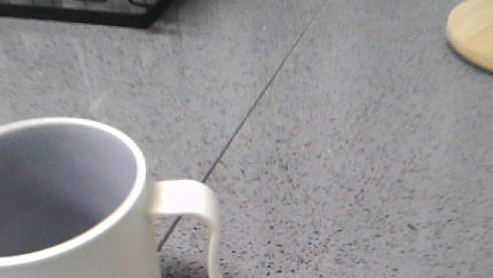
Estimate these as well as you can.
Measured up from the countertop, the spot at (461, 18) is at 0.015 metres.
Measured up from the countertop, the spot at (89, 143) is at 0.092 metres.
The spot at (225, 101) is 0.000 metres above the countertop.
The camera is 0.213 metres above the countertop.
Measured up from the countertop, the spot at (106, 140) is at 0.095 metres.
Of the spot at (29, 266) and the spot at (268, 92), the spot at (29, 266) is higher.
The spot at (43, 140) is 0.093 metres above the countertop.
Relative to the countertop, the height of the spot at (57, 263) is 0.092 metres.
